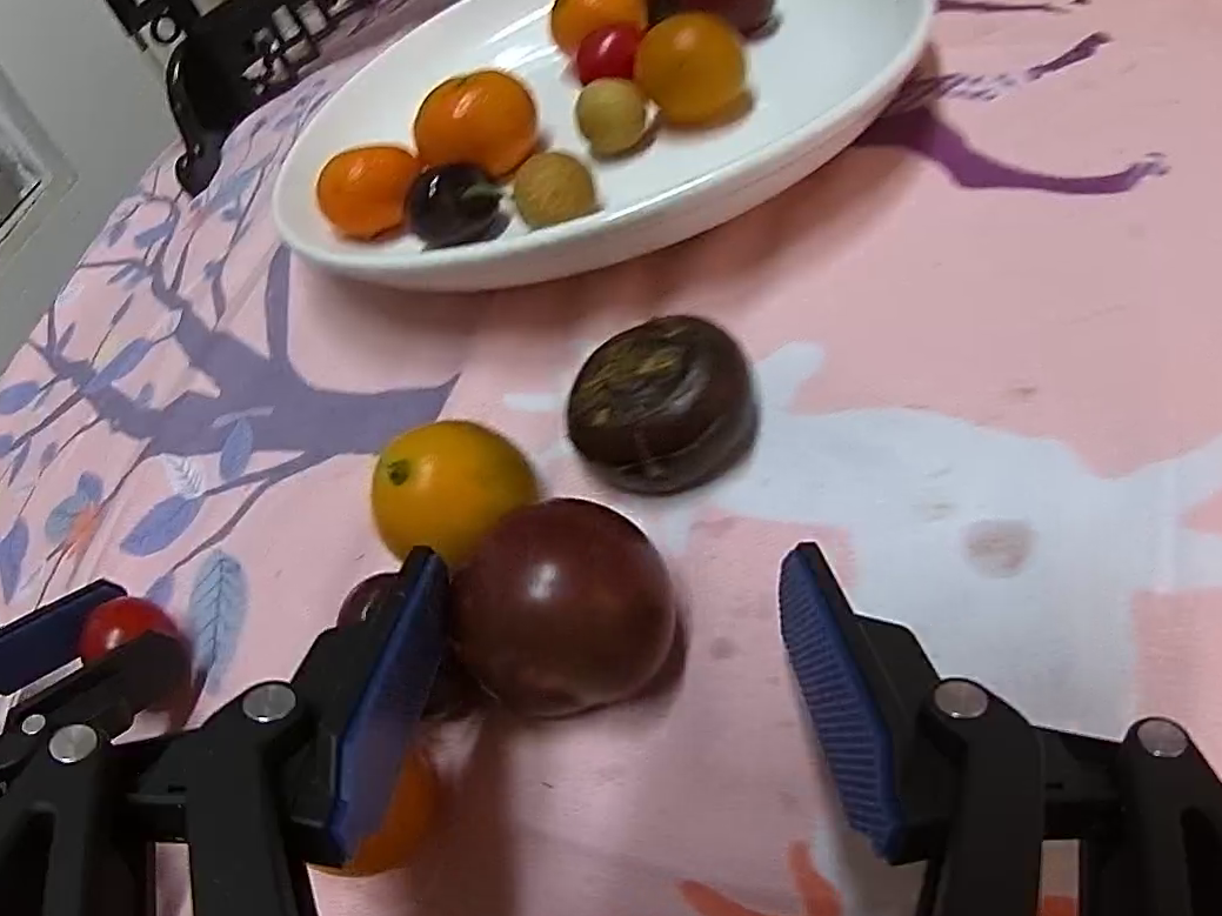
If a person has spotted the yellow-orange citrus, is looking leftward in the picture the right advice for finding the brown mottled fruit at (663, 403)? no
Which direction, left or right, in the image should the brown mottled fruit at (663, 403) be carried to place it onto the yellow-orange citrus? left
